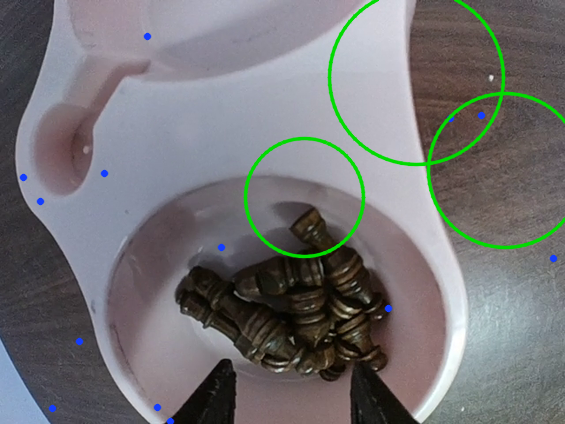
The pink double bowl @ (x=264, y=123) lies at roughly 7 cm from the camera.
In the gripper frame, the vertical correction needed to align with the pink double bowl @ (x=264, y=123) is 8 cm up.
